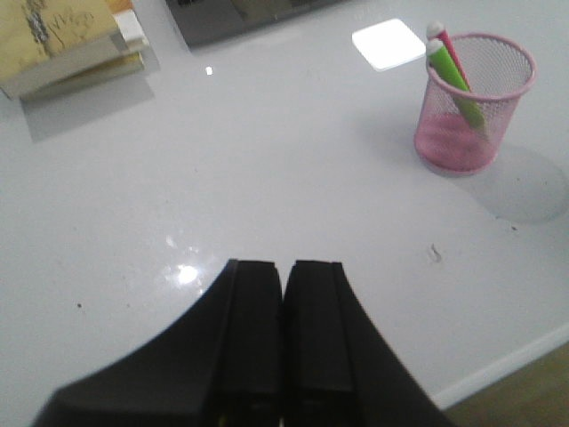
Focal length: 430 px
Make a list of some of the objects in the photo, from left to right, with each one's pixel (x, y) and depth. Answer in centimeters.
- book: [43, 43], 50.4 cm
- book: [134, 36], 54.5 cm
- red pen: [435, 29], 36.7 cm
- green pen: [438, 56], 36.5 cm
- pink mesh pen holder: [459, 132], 38.9 cm

